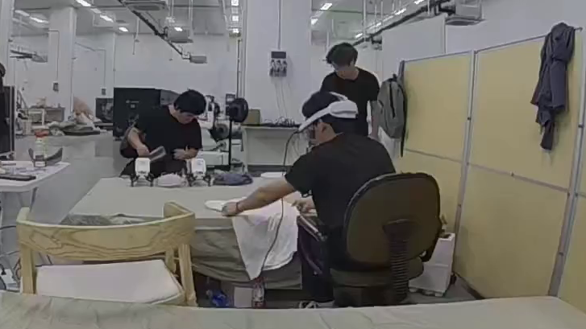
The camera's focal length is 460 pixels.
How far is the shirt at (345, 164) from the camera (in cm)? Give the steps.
Physical span ≈ 34.5 cm
Edge pixels: (313, 199), (370, 138)
Span in pixels = √((370 − 313)² + (199 − 138)²) = 83 px
Distance from the camera = focal length × physical span ÷ span in pixels = 460 × 34.5 ÷ 83 = 191.2 cm
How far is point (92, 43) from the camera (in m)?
7.664
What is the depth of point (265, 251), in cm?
218.6
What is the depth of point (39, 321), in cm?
101.0
